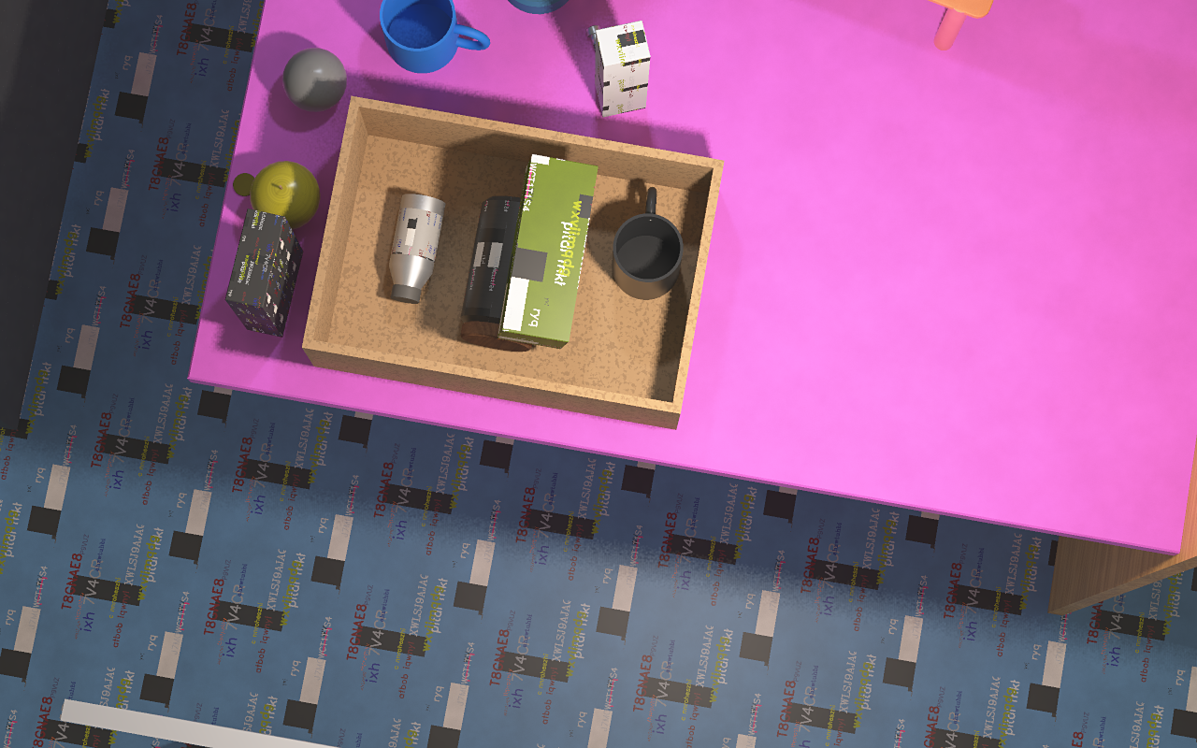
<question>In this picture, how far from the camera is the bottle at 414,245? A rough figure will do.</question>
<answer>Approx. 2.7 m</answer>
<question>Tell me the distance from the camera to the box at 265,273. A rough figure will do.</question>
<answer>Approx. 2.6 m</answer>
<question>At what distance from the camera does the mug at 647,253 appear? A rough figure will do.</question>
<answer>Approx. 2.8 m</answer>
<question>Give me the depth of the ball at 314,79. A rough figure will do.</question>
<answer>Approx. 2.7 m</answer>
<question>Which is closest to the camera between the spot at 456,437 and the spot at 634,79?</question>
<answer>The spot at 634,79</answer>
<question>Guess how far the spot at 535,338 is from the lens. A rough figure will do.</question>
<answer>Approx. 2.6 m</answer>
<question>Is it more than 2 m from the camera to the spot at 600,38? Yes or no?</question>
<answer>Yes</answer>
